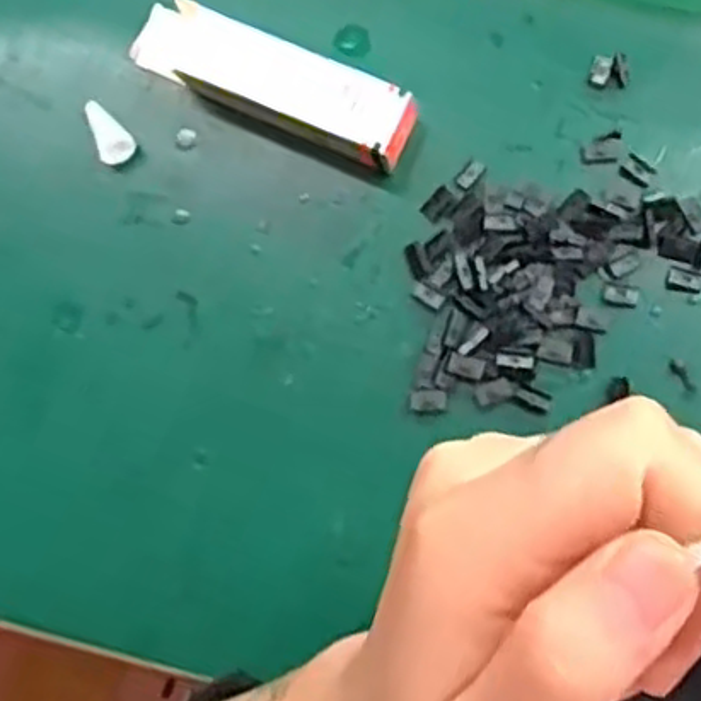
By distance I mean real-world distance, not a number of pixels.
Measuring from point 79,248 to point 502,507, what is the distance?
11.05 inches

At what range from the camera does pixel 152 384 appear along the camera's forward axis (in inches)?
16.15

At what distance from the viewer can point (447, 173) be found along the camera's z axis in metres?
0.397

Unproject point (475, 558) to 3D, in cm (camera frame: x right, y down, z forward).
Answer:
(2.3, 3.7, 18.7)

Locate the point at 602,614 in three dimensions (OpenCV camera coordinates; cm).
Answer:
(4.3, 4.3, 17.1)

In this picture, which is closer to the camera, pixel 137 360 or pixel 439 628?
pixel 439 628

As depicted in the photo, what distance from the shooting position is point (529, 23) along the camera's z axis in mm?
399

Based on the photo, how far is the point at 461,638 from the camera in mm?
190

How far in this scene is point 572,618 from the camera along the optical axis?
17.2cm

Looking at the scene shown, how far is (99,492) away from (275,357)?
0.270 ft

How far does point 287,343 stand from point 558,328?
4.24 inches

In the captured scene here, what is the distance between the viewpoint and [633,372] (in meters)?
0.381

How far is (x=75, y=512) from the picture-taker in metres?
0.405

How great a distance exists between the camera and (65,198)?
422mm

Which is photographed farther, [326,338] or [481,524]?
[326,338]

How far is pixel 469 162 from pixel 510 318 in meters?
0.066

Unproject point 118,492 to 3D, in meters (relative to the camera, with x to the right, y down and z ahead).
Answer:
(-0.087, 0.051, 0.405)

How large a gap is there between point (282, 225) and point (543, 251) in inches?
4.21

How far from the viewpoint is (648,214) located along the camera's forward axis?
38.2 centimetres

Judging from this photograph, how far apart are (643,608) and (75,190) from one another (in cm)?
31.8

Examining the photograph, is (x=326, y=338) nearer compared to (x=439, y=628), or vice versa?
(x=439, y=628)
